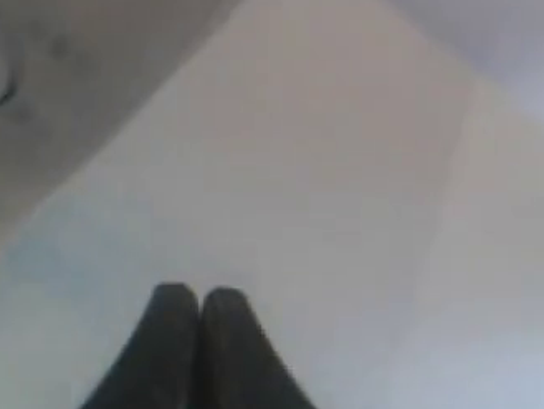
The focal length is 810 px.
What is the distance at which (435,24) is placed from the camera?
0.56 meters

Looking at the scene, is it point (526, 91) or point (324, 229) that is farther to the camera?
point (526, 91)

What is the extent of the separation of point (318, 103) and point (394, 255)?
9.1cm

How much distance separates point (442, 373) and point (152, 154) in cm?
17.4

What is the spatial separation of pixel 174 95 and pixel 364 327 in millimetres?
143

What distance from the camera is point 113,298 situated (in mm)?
335

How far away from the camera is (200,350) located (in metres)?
0.10

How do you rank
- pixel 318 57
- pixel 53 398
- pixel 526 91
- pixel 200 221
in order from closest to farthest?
pixel 53 398
pixel 200 221
pixel 318 57
pixel 526 91

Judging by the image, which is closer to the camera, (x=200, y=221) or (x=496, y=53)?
(x=200, y=221)

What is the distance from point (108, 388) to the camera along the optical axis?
3.49 inches

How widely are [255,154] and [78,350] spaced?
0.452 ft

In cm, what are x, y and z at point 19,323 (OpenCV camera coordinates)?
(-9.7, 4.6, 31.1)

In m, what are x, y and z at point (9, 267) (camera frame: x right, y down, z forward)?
(-0.103, 0.025, 0.318)

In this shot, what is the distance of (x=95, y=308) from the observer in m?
0.33

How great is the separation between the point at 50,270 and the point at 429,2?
0.34 meters

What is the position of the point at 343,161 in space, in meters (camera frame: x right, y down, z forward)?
(0.038, -0.023, 0.436)

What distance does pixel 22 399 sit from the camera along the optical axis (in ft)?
0.98

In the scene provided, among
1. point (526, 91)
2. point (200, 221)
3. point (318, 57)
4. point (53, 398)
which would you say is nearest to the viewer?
point (53, 398)

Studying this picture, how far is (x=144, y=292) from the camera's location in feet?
1.13

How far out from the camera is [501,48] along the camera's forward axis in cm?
56.7

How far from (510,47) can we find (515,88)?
2.9cm

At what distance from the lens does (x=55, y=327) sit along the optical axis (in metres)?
0.32

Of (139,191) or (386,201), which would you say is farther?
(386,201)
